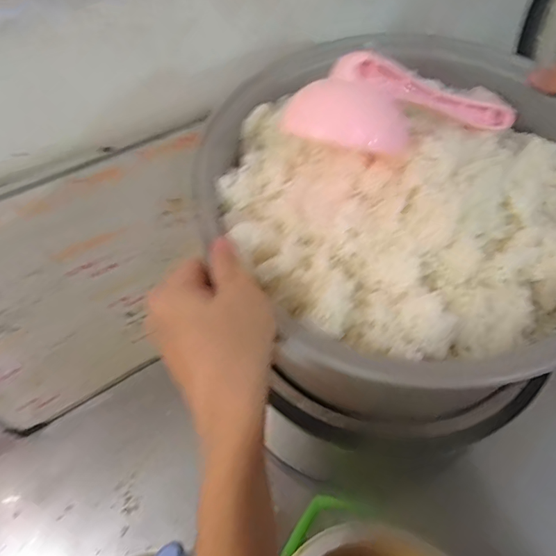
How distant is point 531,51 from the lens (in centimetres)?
48.4

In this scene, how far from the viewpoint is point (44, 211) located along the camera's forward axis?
0.479m

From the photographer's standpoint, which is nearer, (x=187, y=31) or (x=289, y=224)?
(x=289, y=224)

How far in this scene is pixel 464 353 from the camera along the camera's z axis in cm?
31.7

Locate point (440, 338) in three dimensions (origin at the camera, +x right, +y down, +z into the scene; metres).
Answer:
(0.113, 0.041, 0.294)

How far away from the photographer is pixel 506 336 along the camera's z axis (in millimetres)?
304

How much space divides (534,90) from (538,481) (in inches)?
23.99

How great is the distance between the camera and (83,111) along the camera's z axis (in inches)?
17.43

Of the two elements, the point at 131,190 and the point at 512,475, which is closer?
the point at 131,190

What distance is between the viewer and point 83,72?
42.1cm

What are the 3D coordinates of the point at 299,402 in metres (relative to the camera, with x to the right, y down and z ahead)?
(0.021, 0.113, 0.403)

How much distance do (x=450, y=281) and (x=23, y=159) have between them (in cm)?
41.5

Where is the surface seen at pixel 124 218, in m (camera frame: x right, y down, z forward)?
(-0.179, -0.071, 0.535)

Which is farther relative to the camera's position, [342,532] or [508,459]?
[508,459]

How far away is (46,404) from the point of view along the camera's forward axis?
68.6cm

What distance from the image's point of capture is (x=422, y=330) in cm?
29.5

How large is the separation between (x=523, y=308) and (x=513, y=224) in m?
0.071

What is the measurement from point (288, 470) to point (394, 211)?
17.60 inches

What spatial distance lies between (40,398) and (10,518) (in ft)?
0.575

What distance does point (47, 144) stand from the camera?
1.472 feet

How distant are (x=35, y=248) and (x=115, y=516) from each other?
400mm

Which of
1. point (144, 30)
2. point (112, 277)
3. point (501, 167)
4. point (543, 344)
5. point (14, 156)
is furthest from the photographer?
point (112, 277)

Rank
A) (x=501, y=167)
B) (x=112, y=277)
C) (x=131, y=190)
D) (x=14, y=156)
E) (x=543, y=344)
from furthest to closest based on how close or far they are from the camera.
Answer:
1. (x=112, y=277)
2. (x=131, y=190)
3. (x=14, y=156)
4. (x=501, y=167)
5. (x=543, y=344)
